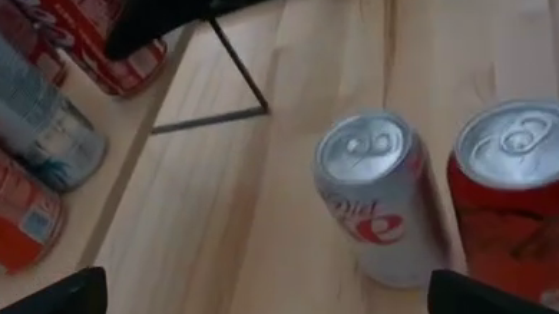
Operator: Suppose the fingers open to 3.5 centimeters. Is the Coke can near (371, 169) narrow enough to slip between them? (Y/N)
Robot: N
Operator: The Coke can near (371, 169): which way does the red can near (523, 167) have to move to get there, right or left?
Robot: left
